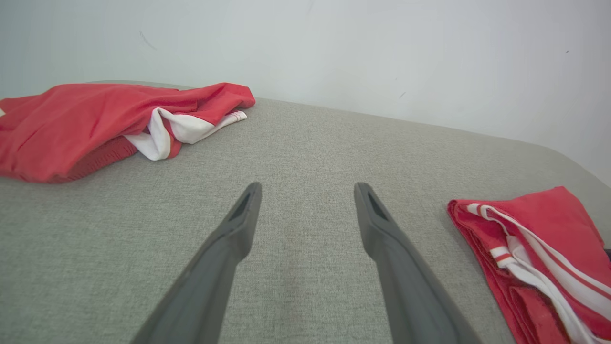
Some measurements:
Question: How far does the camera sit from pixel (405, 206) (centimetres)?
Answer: 23.1 cm.

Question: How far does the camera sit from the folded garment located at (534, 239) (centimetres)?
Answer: 17.2 cm.

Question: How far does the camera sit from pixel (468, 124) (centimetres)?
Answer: 63.3 cm.

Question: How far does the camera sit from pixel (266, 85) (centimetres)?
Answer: 51.9 cm.

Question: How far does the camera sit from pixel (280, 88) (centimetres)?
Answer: 52.7 cm.

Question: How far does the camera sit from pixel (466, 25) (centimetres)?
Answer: 47.7 cm.

